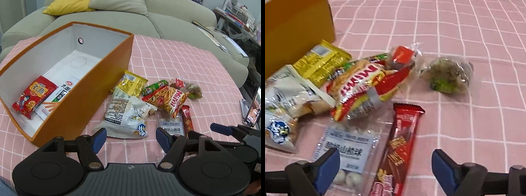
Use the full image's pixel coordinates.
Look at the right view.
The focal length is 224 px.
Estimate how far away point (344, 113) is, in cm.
19.6
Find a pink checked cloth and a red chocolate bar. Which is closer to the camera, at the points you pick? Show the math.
Pink checked cloth: at (508, 54), depth ~ 30.2 cm
Red chocolate bar: at (399, 155), depth ~ 19.9 cm
Compare the depths: 19.9 < 30.2
Closer to the camera: red chocolate bar
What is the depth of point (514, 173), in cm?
7.9
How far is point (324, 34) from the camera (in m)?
0.322
